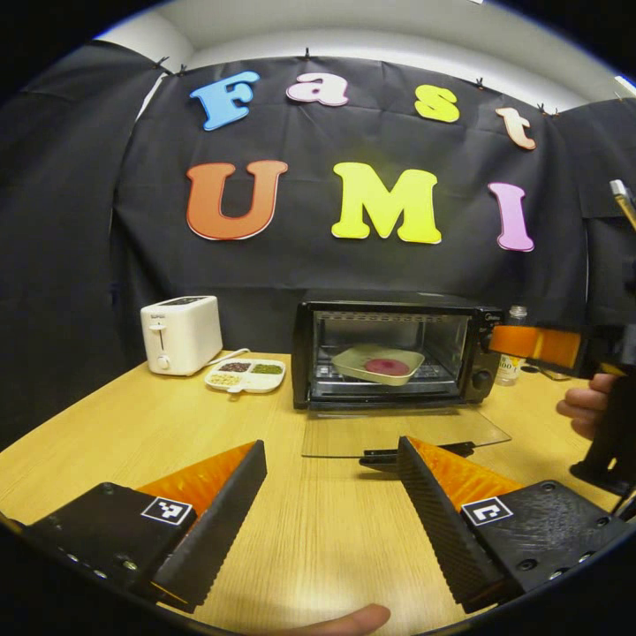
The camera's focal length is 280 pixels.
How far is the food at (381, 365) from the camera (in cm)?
46.9
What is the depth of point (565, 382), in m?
0.490
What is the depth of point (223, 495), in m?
0.083
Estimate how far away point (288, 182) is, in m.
0.680
